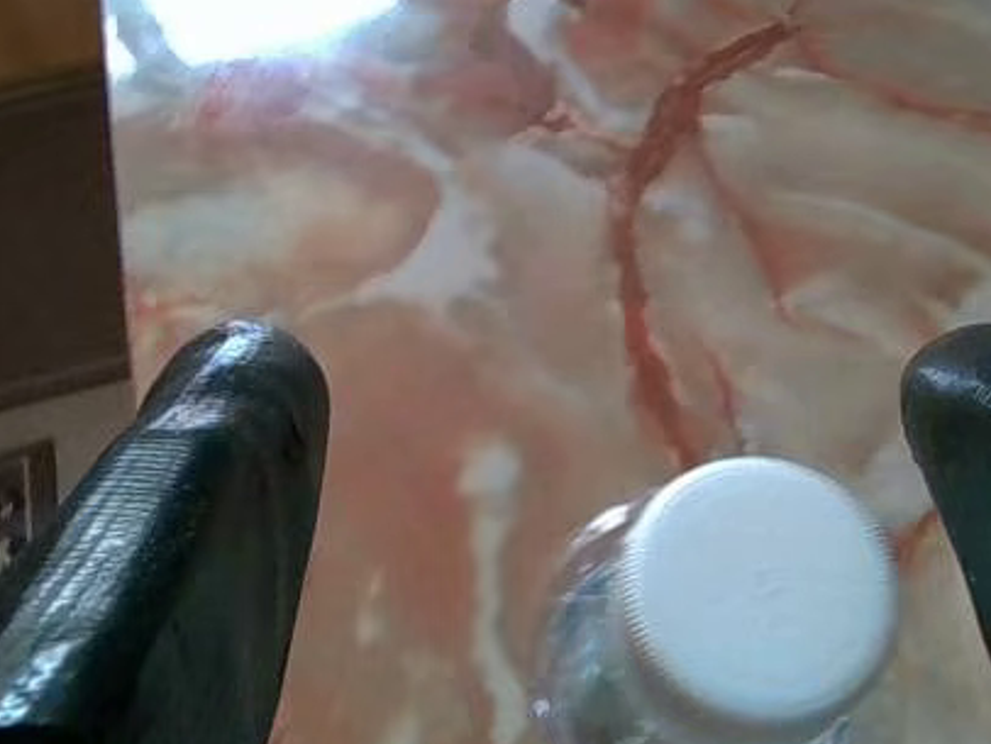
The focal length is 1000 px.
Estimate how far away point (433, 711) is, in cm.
21.8
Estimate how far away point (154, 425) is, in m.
0.08
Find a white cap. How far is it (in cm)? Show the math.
Pixel: (755, 572)
Opposite edges: (757, 459), (757, 740)
Size in the image = 740 - 459 = 281 px
Actual size ≈ 2.8 cm
Depth = focal length * actual size / size in the image = 1000 * 2.8 / 281 = 10.0 cm
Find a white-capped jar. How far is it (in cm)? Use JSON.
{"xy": [718, 637], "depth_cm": 9.7}
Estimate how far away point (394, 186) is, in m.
0.29
